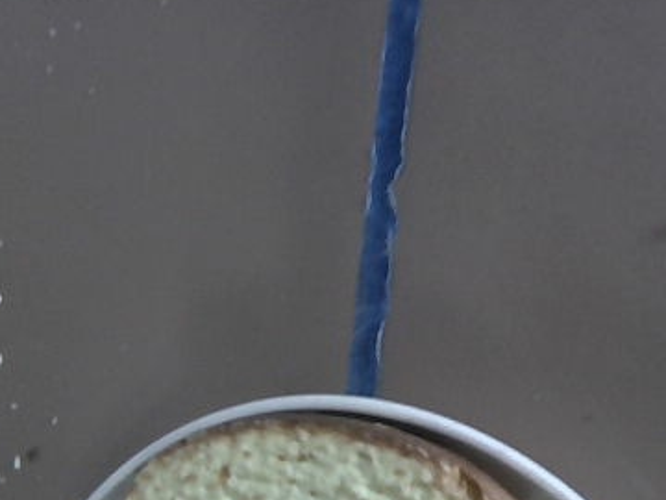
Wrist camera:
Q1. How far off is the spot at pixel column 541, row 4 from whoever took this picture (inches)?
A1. around 8.9 inches

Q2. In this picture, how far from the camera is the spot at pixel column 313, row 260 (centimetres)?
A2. around 24.6 centimetres

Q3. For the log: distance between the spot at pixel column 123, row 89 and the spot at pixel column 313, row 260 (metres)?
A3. around 0.084 metres

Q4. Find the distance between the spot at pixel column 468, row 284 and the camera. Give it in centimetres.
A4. around 22.7 centimetres

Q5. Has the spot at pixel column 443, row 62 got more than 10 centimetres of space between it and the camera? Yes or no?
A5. yes

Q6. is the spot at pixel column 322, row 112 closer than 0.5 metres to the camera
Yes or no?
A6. yes

